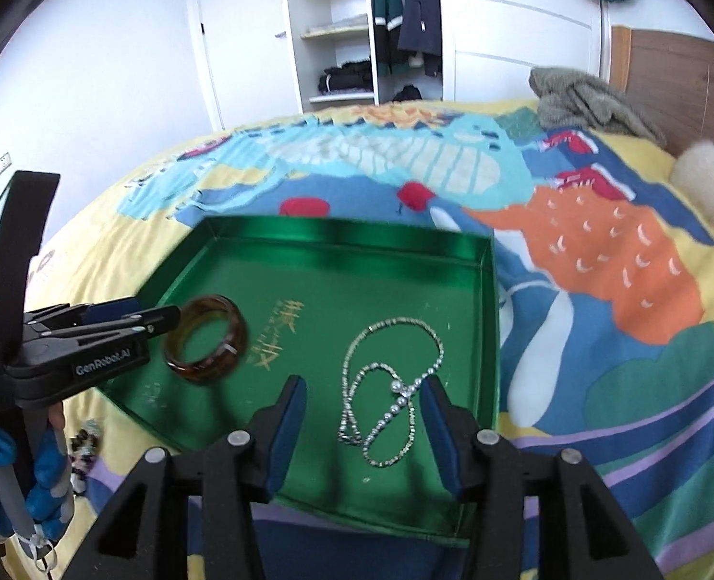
Of the pair pixel (301, 72) and pixel (253, 370), the one farther out is pixel (301, 72).
The z-distance from the camera to pixel (364, 536) is 4.5 in.
The real-world distance between pixel (301, 72) and pixel (427, 246) is approximately 57.5 in.
